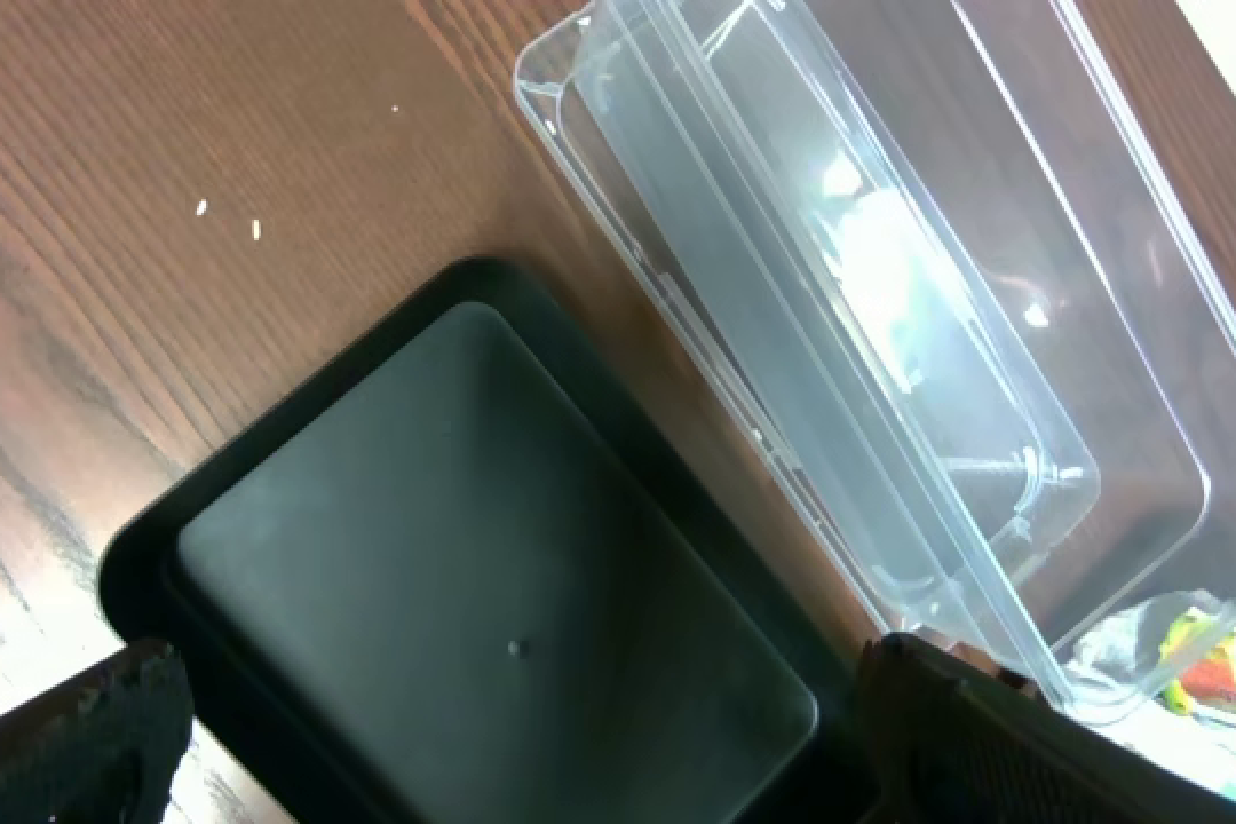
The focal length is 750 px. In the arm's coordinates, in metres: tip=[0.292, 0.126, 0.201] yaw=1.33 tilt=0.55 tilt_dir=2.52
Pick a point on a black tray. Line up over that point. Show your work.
Black tray: pixel (477, 616)
Where the gripper would land: (399, 524)
Gap right in the image: about 0.032 m
Gap up in the image: about -0.037 m
Image right, in the arm's axes = (cos(yaw), sin(yaw)) = (cos(1.33), sin(1.33)) = (0.238, 0.971)
Image up, in the arm's axes = (-sin(yaw), cos(yaw)) = (-0.971, 0.238)
Move = gap right * image right + gap up * image up = 0.032 * (0.238, 0.971) + (-0.037) * (-0.971, 0.238) = (0.044, 0.022) m
New position = tip + move = (0.292, 0.126) + (0.044, 0.022) = (0.336, 0.148) m
Distance to move = sqrt(0.044^2 + 0.022^2) = 0.049 m
Lined up before moving (within 0.02 m)? 0.049 >= 0.02, so no
